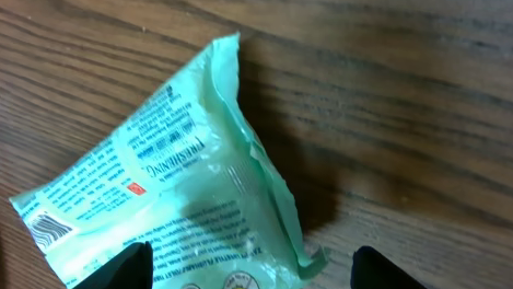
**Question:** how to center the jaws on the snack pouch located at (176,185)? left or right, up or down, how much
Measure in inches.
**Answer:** Needs 0.9 inches left and 0.4 inches up to point at the snack pouch located at (176,185).

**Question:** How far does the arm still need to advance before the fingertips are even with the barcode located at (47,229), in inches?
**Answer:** 1.4 inches in the pointing direction.

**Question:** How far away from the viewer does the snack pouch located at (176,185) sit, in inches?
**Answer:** It's roughly 4.3 inches from the lens.

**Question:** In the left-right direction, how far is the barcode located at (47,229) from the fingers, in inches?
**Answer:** Best guess: 3.2 inches left.

